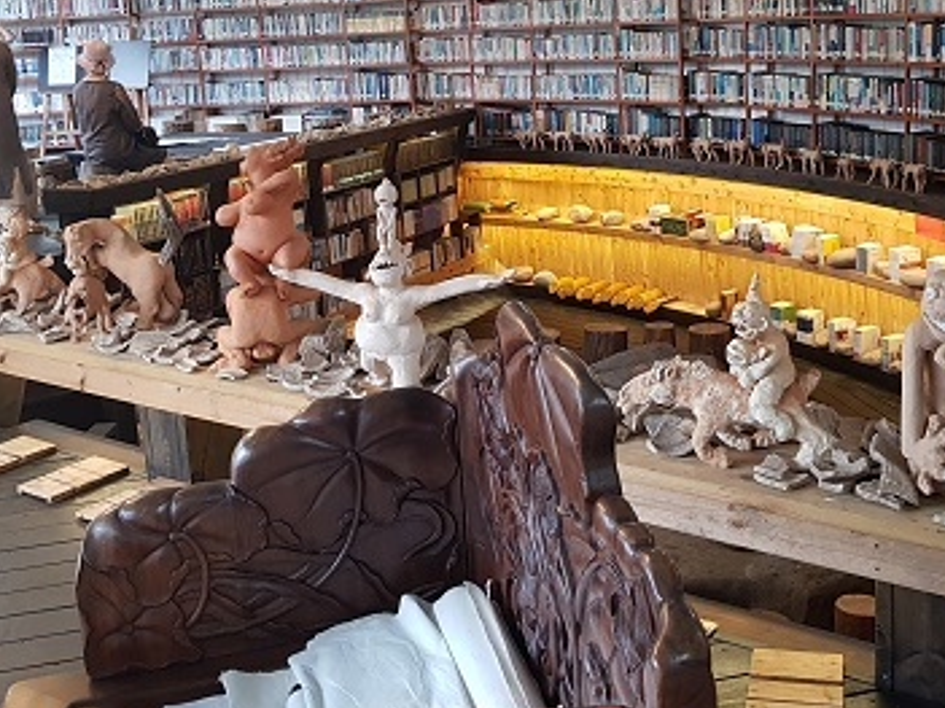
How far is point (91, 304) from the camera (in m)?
4.29
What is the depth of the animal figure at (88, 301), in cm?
436.0
